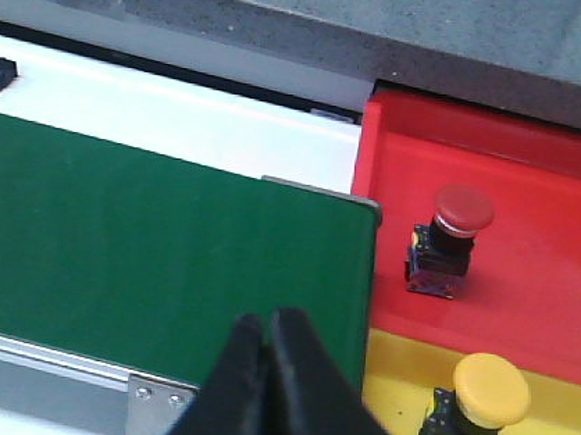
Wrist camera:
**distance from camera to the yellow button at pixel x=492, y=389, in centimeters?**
Roughly 33.6cm

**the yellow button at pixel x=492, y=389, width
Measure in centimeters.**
Roughly 3.6cm

